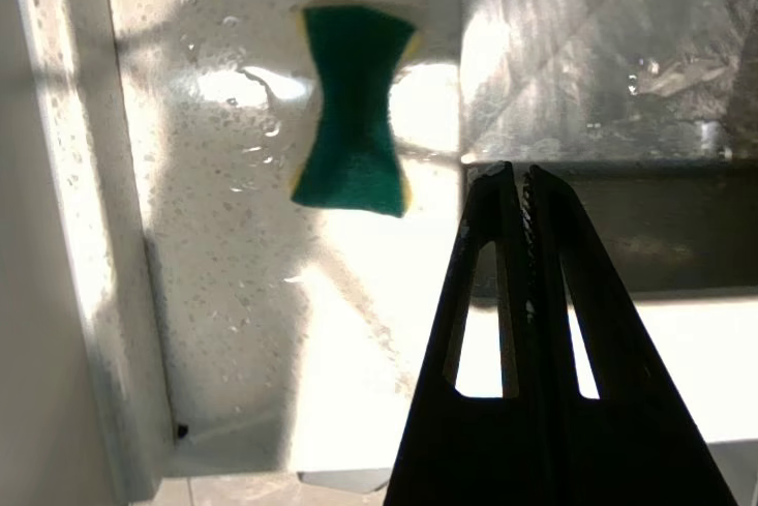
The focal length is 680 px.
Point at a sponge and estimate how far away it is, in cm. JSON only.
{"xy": [349, 180], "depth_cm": 33.8}
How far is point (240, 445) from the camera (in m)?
0.383
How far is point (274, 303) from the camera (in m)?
0.374
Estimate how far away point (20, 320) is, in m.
0.250
